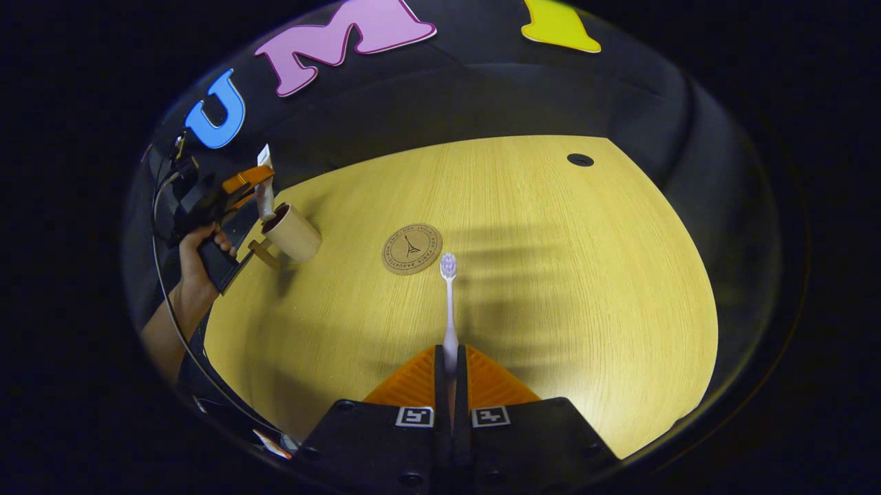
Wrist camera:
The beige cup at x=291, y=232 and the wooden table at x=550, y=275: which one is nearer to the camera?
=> wooden table
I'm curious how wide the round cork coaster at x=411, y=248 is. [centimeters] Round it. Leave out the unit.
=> 9
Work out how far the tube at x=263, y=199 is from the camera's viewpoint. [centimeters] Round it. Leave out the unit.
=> 27
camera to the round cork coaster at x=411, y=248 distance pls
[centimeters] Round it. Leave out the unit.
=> 31
